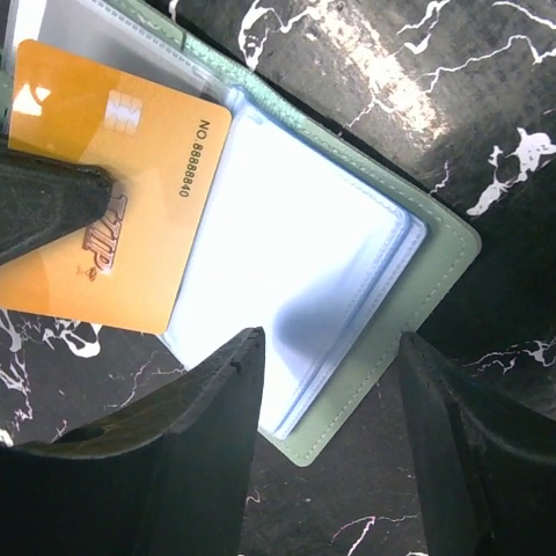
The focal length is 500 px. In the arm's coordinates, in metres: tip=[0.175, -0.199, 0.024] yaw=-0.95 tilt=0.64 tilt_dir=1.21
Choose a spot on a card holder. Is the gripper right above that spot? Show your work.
Card holder: at (446, 251)
Spot straight below the gripper: (334, 336)
Error right in the image ≈ 0.031 m
Error up in the image ≈ 0.030 m
Image right, in the arm's axes = (cos(yaw), sin(yaw)) = (cos(-0.95), sin(-0.95)) = (0.582, -0.813)
Image up, in the arm's axes = (-sin(yaw), cos(yaw)) = (0.813, 0.582)
Move = error right × image right + error up × image up = 0.031 × (0.582, -0.813) + 0.030 × (0.813, 0.582) = (0.042, -0.008) m
Target = tip + move = (0.175, -0.199) + (0.042, -0.008) = (0.217, -0.207) m
Distance to move = √(0.042² + (-0.008)²) = 0.043 m
Lined up (within 0.02 m)? 0.043 ≥ 0.02, so no
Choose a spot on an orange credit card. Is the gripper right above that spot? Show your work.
Orange credit card: at (95, 116)
Spot straight below the gripper: (334, 336)
Error right in the image ≈ -0.064 m
Error up in the image ≈ 0.064 m
Image right, in the arm's axes = (cos(yaw), sin(yaw)) = (cos(-0.95), sin(-0.95)) = (0.582, -0.813)
Image up, in the arm's axes = (-sin(yaw), cos(yaw)) = (0.813, 0.582)
Move = error right × image right + error up × image up = -0.064 × (0.582, -0.813) + 0.064 × (0.813, 0.582) = (0.015, 0.089) m
Target = tip + move = (0.175, -0.199) + (0.015, 0.089) = (0.190, -0.110) m
Distance to move = √(0.015² + 0.089²) = 0.090 m
Lined up (within 0.02 m)? 0.090 ≥ 0.02, so no
